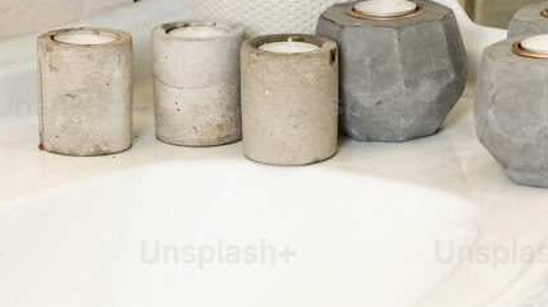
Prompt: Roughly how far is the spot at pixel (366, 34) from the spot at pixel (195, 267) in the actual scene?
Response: 0.15 metres

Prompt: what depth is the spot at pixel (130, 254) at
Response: 1.64 metres

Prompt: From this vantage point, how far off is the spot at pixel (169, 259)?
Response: 1.64 metres

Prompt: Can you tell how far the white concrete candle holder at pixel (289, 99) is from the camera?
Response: 1.64 metres

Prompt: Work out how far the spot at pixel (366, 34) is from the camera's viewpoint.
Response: 1.66 metres

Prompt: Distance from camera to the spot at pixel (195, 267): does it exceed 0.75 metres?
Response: yes

